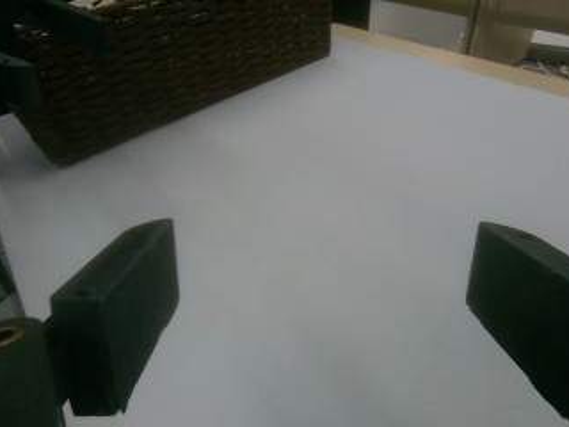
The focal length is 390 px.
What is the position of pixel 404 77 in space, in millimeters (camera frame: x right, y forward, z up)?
(143, 460, 163)

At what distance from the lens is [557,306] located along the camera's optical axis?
72 mm

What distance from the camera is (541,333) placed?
75 millimetres

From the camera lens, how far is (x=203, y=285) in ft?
0.817

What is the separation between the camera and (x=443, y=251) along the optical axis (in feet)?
0.831

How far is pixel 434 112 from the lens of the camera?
391 millimetres

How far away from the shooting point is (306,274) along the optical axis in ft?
0.816

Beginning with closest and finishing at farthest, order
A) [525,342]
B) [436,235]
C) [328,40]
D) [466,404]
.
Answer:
[525,342], [466,404], [436,235], [328,40]

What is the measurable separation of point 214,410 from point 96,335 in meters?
0.147

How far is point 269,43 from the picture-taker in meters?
0.460

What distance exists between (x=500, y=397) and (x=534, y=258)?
14.0 cm

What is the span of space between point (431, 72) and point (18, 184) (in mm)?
461

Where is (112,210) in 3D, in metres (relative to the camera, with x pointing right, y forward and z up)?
(-0.140, 0.316, 0.002)

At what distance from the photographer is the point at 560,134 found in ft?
1.128

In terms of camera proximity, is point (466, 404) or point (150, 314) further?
point (466, 404)

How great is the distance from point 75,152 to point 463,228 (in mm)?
347

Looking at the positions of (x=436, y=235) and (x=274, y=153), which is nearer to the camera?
(x=436, y=235)
